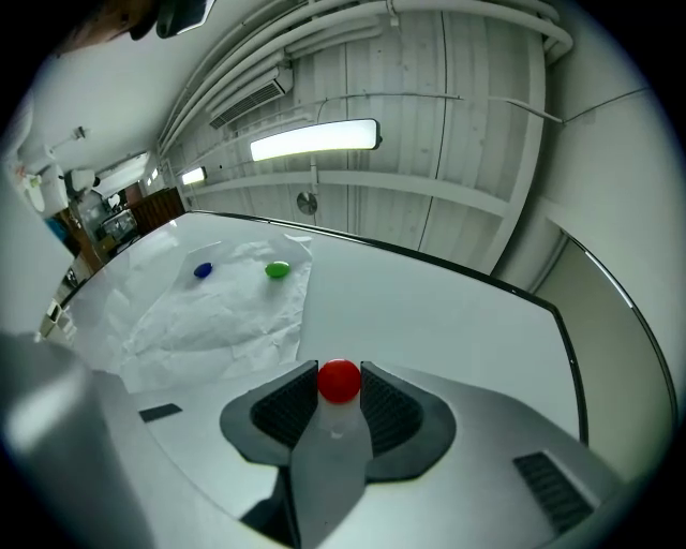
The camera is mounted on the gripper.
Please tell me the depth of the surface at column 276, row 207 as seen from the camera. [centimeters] 194.1 cm, roughly.
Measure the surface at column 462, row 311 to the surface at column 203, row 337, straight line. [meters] roughly 0.283 m
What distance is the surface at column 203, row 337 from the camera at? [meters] Looks like 0.130 m.
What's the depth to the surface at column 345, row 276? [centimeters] 20.6 cm, roughly.
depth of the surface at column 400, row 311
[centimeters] 16.3 cm or so.
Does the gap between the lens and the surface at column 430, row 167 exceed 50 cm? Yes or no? Yes
